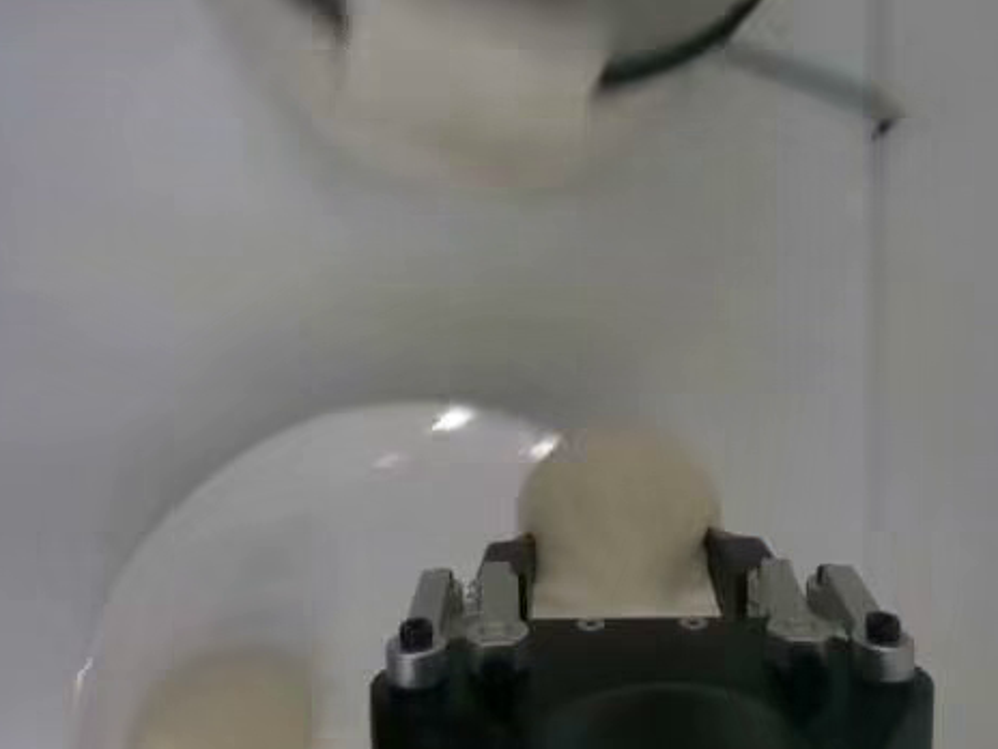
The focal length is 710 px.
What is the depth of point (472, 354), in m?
0.417
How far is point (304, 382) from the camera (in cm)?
38.8
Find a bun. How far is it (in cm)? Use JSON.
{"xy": [618, 509], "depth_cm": 23.4}
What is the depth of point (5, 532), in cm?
34.1
